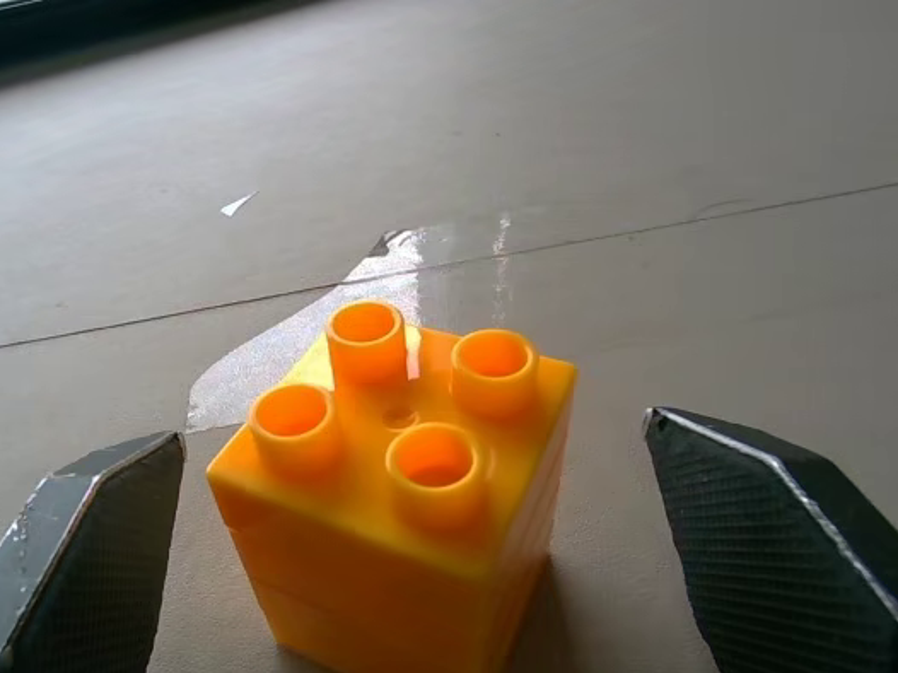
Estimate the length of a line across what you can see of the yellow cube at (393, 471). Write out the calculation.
Physical size: about 5.0 cm
Endpoints: (319, 661), (448, 333)
Size in the image = sqrt((448 - 319)^2 + (661 - 333)^2) = 352 px
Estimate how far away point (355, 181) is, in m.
0.216
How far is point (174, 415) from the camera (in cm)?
14.3
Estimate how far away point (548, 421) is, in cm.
7.9
